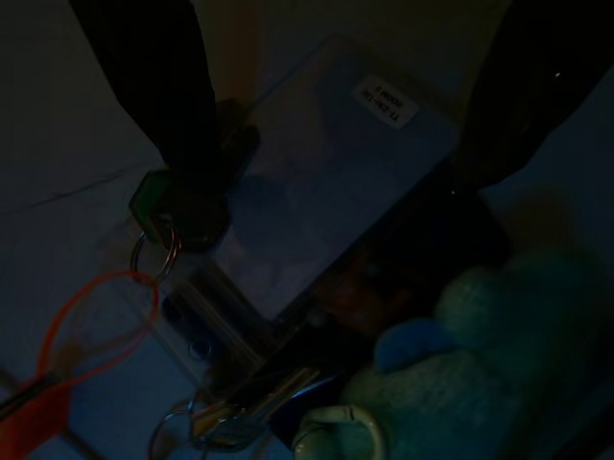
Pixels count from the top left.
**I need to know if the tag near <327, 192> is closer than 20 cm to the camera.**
Yes.

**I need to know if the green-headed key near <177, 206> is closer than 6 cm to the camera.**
No.

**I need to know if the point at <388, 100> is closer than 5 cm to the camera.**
No.

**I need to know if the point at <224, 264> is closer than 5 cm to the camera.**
No.

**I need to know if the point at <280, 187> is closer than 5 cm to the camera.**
No.

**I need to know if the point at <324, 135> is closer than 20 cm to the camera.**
Yes.

